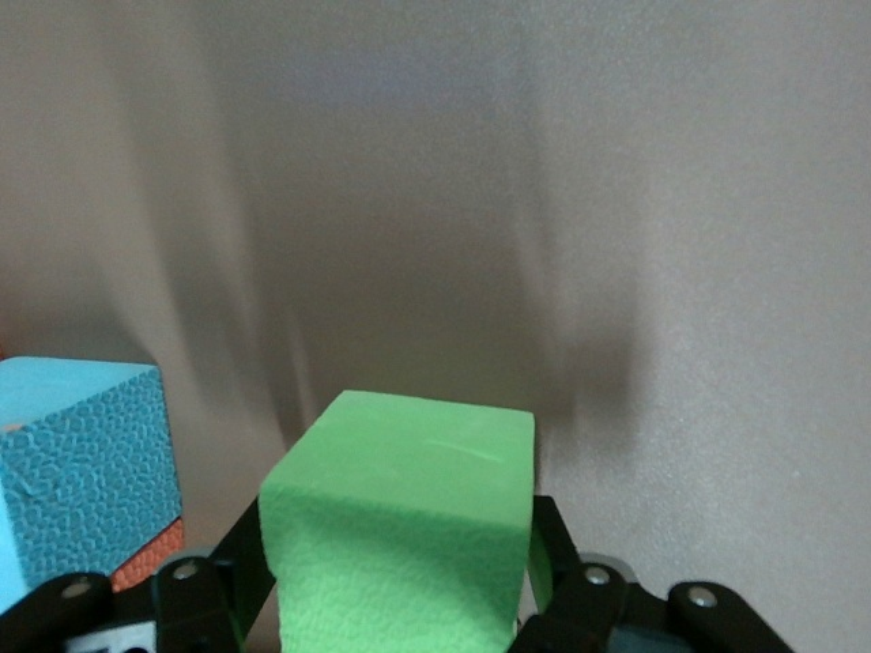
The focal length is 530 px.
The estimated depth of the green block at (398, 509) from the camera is 11.3 centimeters.
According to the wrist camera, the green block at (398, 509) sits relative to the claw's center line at 2.9 centimeters up.
